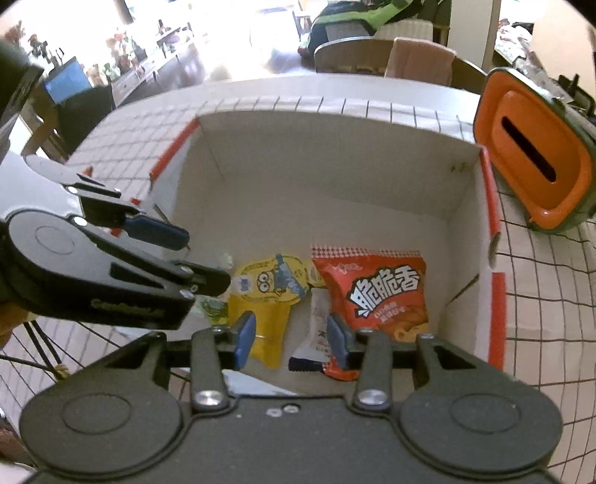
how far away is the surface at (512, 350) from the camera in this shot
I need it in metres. around 0.190 meters
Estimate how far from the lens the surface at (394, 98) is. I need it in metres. around 0.397 meters
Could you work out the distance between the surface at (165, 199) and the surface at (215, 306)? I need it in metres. around 0.109 meters
